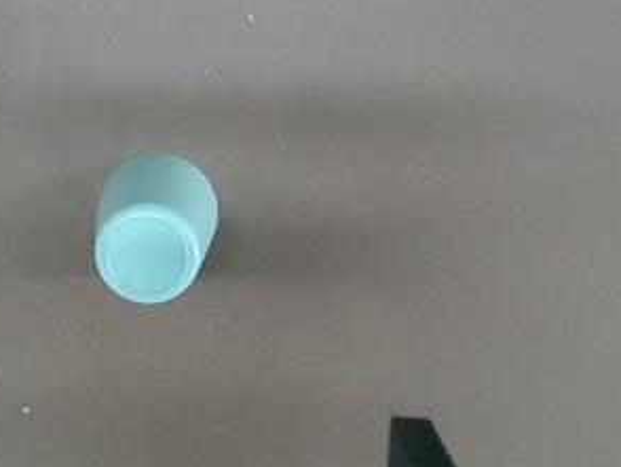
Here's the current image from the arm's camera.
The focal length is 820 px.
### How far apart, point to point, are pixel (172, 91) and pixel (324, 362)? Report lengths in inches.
8.1

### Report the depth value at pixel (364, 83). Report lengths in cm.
49.8

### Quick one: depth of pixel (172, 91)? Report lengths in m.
0.487

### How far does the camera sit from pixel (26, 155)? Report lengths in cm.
49.0

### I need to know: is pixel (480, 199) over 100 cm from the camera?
no

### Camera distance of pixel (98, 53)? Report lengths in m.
0.475

